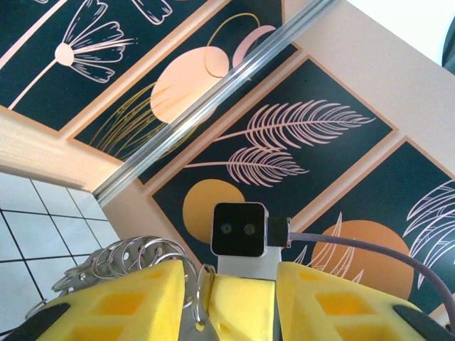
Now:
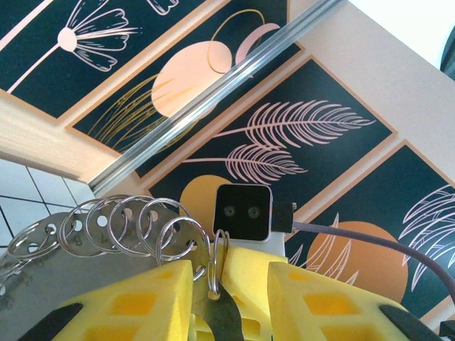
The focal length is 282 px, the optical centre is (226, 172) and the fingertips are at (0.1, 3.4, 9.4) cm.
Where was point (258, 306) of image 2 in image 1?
[243, 332]
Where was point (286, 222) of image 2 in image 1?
[281, 236]
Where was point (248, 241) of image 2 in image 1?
[243, 259]
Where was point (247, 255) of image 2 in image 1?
[234, 283]
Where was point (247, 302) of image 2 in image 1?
[233, 330]
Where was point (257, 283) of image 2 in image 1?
[244, 309]
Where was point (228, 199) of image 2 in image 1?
[225, 217]
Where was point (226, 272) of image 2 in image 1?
[212, 302]
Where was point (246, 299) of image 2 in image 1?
[232, 326]
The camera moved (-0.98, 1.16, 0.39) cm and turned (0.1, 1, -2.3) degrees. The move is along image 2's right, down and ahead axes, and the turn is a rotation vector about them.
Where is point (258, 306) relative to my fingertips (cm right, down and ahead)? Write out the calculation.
In image 1: (243, 332)
Lens distortion: small
With the camera's turn undone = (243, 332) rotated by (-0.1, -1, 2.3) degrees = (232, 333)
Disparity in y = 333 - 306 = 27 px
Pixels from centre = 333 - 172 = 161 px
Depth = (focal length * move down - pixels from centre * move ahead) / disparity = (282 * 1.16 - 161 * 0.39) / 27 = (327.12 - 62.79) / 27 = 264.33 / 27 = 9.8 cm
Right of the camera = (x - centre x) * depth / focal length = (258 - 226) * 9.8 / 282 = 1.1 cm
Down from the camera = (y - centre y) * depth / focal length = (306 - 172) * 9.8 / 282 = 4.7 cm
From the fingertips = (right, down, depth) - fingertips = (1.1, 4.7, 9.8) - (0.1, 3.4, 9.4) = (1.0, 1.3, 0.4) cm
Between the fingers? maybe
